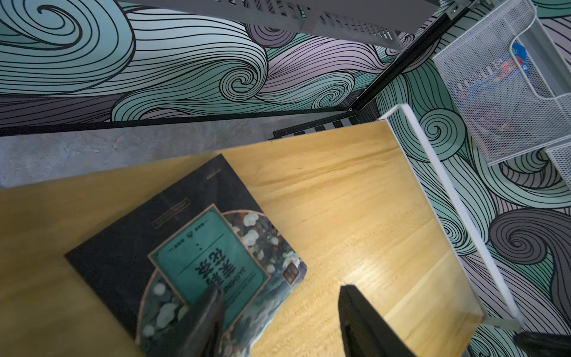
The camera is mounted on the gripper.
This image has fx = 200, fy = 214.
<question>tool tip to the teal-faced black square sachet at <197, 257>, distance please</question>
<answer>4.5 cm</answer>
